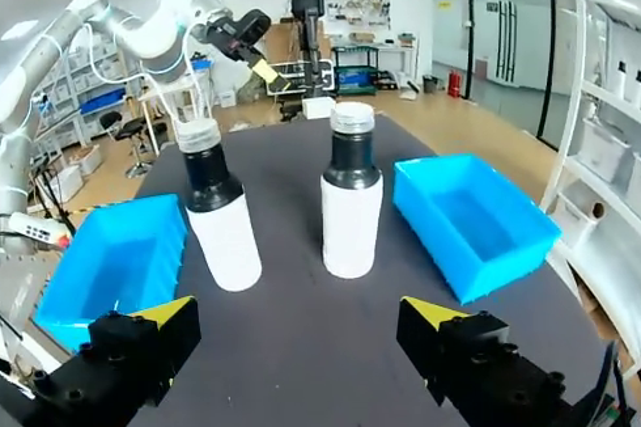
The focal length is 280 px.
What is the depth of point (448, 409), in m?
0.182
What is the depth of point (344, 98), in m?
3.656
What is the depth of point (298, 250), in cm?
37.1
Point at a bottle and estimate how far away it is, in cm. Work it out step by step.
Pixel: (349, 181)
Opposite edges: (322, 190), (382, 190)
Size in the image = 382 - 322 = 60 px
True size ~ 6.0 cm
Distance from the camera = focal length * true size / size in the image = 280 * 6.0 / 60 = 28.0 cm
